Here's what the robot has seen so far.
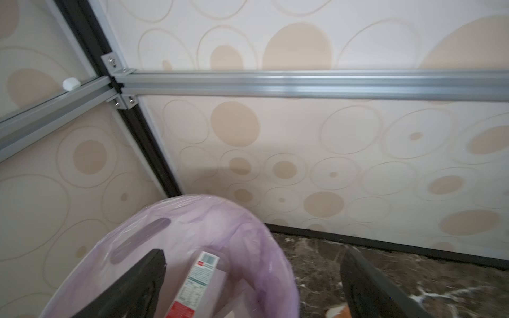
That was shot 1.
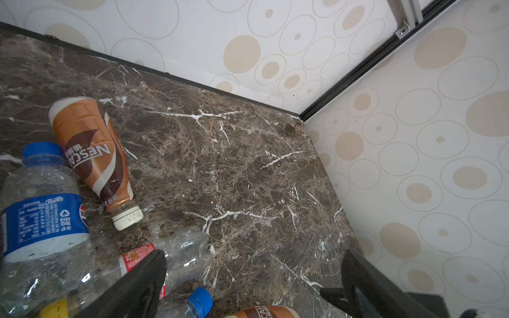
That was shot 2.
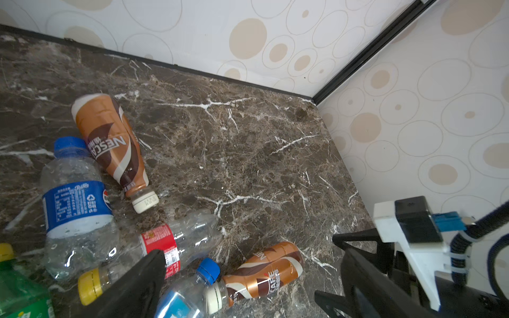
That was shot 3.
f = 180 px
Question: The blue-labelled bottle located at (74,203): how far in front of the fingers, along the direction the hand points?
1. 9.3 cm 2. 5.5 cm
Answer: 1. 9.3 cm

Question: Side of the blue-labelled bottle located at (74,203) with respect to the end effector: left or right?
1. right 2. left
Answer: 2. left

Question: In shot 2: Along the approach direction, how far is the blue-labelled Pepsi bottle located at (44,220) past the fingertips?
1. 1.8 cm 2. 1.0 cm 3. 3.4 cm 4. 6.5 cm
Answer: 4. 6.5 cm

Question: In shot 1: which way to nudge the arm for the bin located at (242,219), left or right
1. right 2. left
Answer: 2. left

